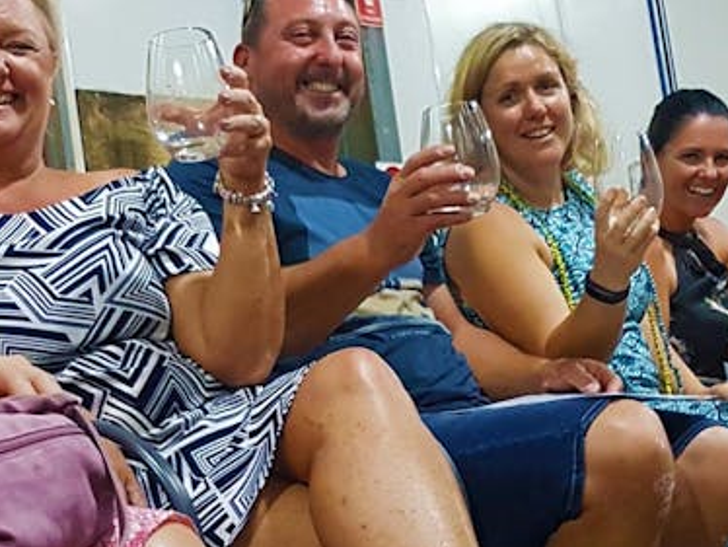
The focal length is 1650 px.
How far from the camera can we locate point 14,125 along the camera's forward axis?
2075mm

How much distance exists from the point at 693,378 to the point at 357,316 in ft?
2.94

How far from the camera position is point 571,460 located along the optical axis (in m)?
1.96

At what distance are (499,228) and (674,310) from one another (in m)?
0.89

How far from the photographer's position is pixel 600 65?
676cm

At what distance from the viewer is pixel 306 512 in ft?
5.93

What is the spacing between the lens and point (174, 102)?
69.1 inches

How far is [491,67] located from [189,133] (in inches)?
39.7

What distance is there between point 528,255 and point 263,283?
0.70 metres

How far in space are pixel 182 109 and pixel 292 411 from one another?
348 millimetres

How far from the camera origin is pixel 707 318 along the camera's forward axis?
3247 millimetres

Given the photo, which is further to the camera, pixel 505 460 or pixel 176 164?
pixel 176 164

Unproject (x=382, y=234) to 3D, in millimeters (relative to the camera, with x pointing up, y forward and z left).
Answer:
(46, 1966, -22)

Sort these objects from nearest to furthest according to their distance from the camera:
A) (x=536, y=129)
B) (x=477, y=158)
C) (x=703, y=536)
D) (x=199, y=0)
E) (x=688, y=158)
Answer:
(x=477, y=158) → (x=703, y=536) → (x=536, y=129) → (x=688, y=158) → (x=199, y=0)

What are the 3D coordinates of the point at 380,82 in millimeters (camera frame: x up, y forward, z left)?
(637, 5519, -55)

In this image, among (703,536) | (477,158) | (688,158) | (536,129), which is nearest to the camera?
(477,158)

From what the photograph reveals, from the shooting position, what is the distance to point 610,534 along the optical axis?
6.51ft

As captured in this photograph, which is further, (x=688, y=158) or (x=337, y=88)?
(x=688, y=158)

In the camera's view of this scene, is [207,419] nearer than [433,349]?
Yes

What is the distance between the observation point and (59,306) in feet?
6.36

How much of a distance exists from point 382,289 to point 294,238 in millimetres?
201

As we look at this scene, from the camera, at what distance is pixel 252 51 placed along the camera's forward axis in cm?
257

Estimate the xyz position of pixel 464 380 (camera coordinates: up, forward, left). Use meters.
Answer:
(-0.15, 2.28, -0.14)
